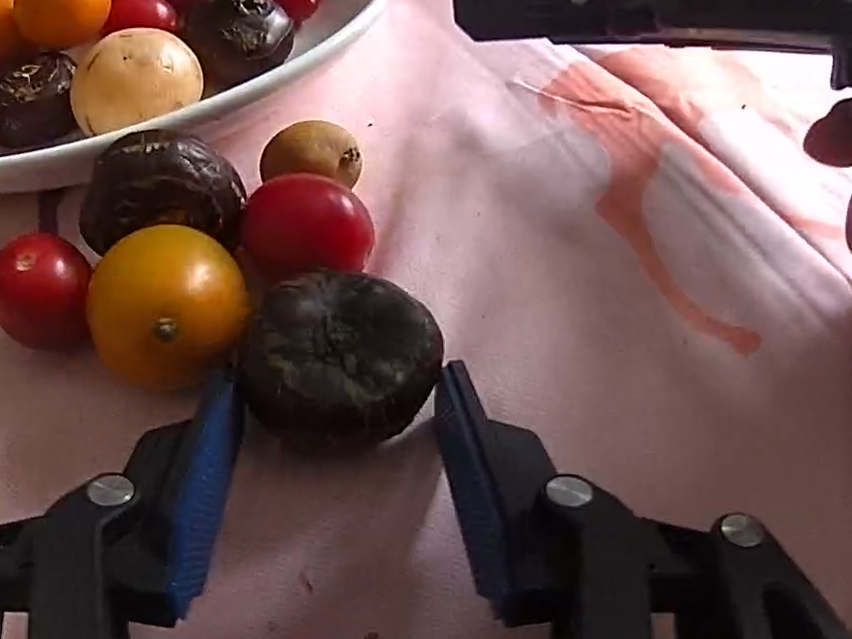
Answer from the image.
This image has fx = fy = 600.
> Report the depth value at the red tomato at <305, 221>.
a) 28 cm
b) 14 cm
b
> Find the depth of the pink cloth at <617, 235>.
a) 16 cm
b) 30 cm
a
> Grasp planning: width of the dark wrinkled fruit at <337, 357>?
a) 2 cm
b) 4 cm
b
